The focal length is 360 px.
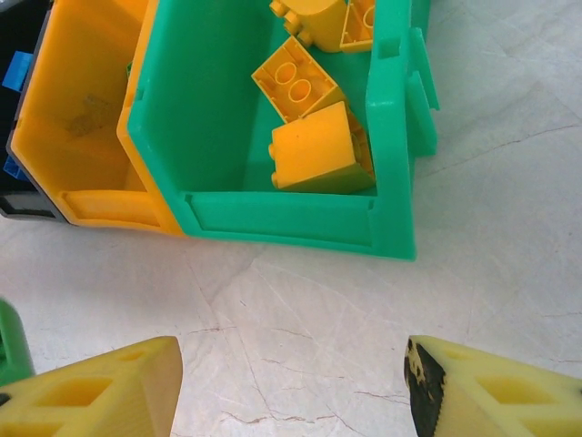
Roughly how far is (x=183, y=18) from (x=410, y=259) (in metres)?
0.154

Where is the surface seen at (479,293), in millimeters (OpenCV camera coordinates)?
(80, 31, 147)

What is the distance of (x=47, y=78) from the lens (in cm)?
23.4

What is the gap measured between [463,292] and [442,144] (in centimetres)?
6.9

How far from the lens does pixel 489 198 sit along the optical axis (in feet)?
0.498

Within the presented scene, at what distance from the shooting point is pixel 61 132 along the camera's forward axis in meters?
0.243

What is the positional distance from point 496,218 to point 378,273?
5.5cm

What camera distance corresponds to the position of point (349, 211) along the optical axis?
13.7cm

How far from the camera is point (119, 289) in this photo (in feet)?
0.877

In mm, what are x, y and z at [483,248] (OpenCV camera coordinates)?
(83, 12, 149)

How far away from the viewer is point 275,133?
17.4cm

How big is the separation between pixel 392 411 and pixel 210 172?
0.145 metres

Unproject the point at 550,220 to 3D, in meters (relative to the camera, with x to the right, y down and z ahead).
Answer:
(0.104, 0.000, 0.139)

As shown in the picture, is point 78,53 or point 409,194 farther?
point 78,53

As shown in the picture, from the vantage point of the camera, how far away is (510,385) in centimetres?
7.0

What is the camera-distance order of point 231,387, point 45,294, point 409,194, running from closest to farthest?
point 409,194 → point 231,387 → point 45,294

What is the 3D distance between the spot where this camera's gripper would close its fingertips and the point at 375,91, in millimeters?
77

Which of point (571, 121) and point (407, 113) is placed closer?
point (407, 113)

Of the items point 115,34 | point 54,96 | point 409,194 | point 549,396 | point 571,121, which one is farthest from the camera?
point 115,34

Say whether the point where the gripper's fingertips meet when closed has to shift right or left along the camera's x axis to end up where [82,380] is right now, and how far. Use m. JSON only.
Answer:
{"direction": "left", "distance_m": 0.042}

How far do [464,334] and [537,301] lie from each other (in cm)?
3.0

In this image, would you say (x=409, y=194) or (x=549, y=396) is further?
(x=409, y=194)

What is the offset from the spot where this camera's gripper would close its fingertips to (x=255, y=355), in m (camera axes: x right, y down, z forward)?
(-0.019, 0.039, 0.102)

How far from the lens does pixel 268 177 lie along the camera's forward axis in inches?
8.31

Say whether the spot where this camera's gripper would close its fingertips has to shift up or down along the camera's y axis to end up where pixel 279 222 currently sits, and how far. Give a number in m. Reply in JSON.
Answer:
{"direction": "up", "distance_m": 0.034}

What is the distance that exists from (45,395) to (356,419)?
0.136 metres

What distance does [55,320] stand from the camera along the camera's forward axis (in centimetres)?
30.2
